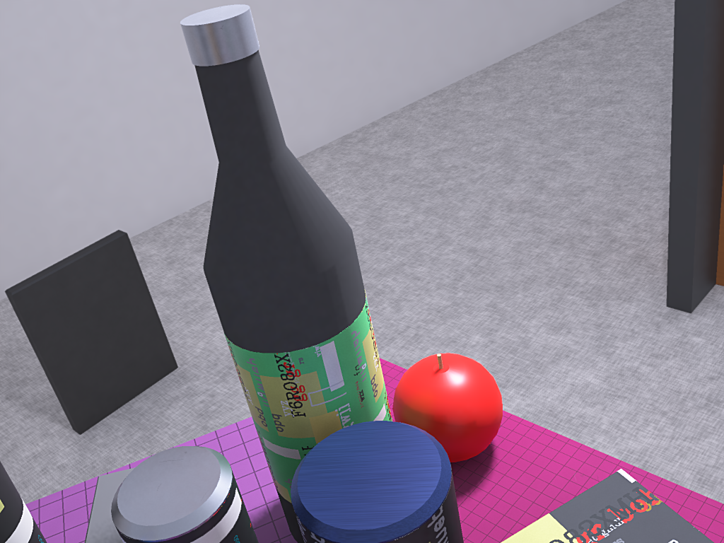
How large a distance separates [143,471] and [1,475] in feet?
0.362

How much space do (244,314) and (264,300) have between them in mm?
15

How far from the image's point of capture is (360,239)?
259.7cm

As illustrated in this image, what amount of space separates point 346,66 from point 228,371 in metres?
1.713

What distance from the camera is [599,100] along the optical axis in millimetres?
3257

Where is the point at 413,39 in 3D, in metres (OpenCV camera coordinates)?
(0.236, -1.051, 3.534)

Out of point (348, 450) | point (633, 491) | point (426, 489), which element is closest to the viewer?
point (426, 489)

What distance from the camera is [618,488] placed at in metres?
0.422

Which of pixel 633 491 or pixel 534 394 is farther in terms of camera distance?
pixel 534 394

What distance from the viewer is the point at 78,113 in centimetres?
266.7

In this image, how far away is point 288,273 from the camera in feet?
1.161

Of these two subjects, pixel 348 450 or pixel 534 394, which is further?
pixel 534 394

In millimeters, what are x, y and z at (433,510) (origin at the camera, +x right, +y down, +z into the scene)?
(31, 101, 331)

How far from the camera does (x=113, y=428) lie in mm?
1979

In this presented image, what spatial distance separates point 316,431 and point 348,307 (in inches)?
2.75

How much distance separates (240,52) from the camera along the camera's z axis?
1.064 feet

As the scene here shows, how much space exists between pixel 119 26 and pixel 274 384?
8.448 ft

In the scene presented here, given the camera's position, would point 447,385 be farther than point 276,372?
Yes

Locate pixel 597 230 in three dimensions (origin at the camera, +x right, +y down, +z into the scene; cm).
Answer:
(71.7, -12.4, 237.5)

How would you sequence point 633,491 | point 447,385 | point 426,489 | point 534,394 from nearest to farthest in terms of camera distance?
point 426,489, point 633,491, point 447,385, point 534,394

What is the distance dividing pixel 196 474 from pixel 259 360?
0.215 feet

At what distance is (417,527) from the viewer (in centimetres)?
32.6

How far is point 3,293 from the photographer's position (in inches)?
105.70
